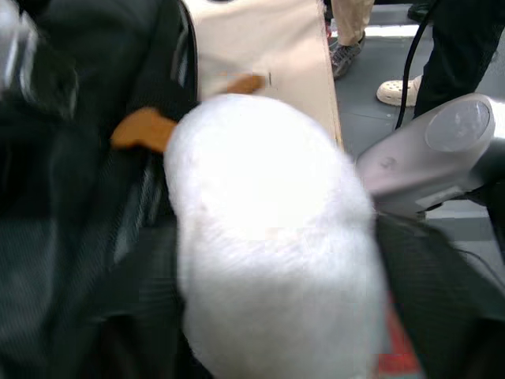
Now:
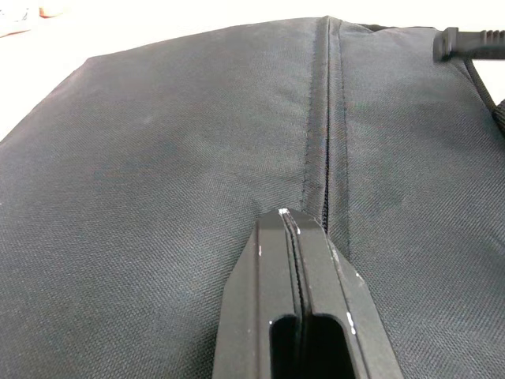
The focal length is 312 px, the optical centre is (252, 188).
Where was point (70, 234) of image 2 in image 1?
out of view
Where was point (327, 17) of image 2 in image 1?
out of view
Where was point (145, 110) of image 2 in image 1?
out of view
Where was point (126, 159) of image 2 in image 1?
out of view
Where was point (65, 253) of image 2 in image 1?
out of view
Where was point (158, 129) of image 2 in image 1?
out of view
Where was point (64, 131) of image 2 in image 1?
out of view
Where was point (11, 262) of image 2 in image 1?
out of view
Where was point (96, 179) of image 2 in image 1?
out of view
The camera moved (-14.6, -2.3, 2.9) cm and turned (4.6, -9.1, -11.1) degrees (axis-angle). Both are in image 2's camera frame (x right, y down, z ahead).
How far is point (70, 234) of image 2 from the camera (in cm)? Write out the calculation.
Same point in image 1: out of view, so can't triangulate
Depth by eye ≈ 10.2 cm
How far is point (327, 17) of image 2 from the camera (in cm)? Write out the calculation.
Same point in image 1: out of view, so can't triangulate
Depth by eye ≈ 20.2 cm
